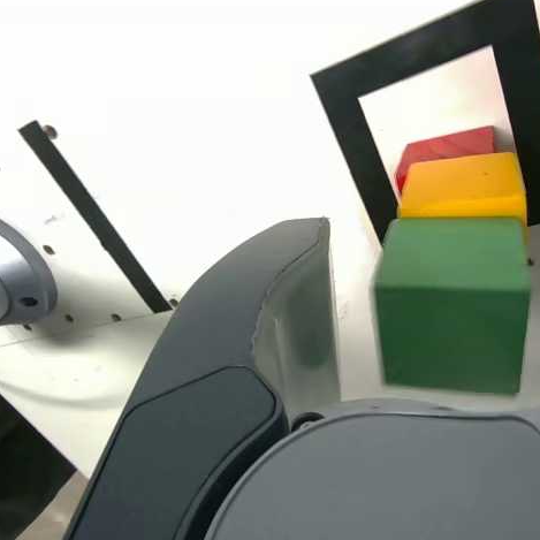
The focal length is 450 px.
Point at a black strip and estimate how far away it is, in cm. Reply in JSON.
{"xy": [32, 131], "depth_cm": 27.5}
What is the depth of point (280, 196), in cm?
25.4
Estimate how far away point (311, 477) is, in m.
0.055
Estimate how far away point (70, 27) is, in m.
0.231
